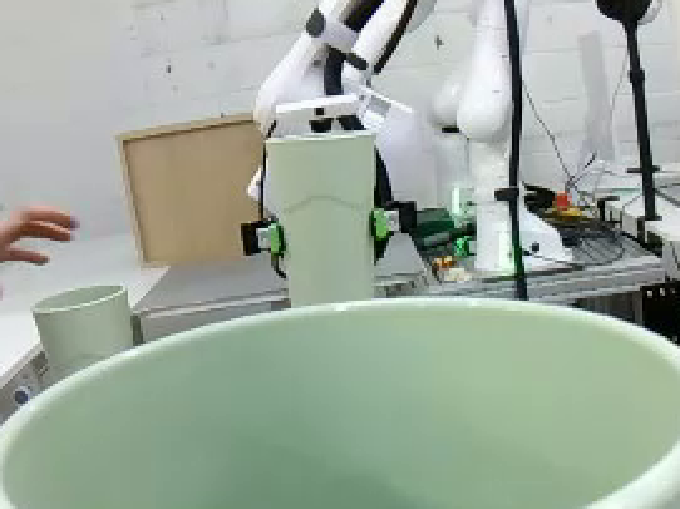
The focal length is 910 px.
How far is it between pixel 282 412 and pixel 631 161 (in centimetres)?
314.4

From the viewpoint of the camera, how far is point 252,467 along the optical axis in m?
0.131

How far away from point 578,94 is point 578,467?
3.352 meters

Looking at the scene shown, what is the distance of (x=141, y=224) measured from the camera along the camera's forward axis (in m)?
2.423

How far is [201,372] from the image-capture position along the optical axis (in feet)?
0.414

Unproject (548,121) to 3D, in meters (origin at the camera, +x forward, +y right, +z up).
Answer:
(3.303, 0.766, 0.505)

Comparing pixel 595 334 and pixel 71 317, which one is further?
pixel 71 317

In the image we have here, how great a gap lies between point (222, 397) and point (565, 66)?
335.0 cm

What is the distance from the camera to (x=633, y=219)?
7.469 feet

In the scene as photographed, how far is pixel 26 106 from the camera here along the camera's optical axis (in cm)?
363.7

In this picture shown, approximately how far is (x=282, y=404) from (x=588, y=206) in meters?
2.592

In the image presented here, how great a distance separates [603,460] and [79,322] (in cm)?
70.7

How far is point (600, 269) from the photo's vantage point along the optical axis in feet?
6.621

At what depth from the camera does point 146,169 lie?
2383 mm

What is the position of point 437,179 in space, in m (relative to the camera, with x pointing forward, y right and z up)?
(3.137, 0.337, 0.264)

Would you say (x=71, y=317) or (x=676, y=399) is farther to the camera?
(x=71, y=317)

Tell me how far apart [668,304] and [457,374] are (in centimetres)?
205.2

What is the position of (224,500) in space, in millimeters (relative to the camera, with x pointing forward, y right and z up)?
(129, -17, -36)

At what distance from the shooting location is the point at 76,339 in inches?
30.44

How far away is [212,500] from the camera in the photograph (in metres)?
0.128
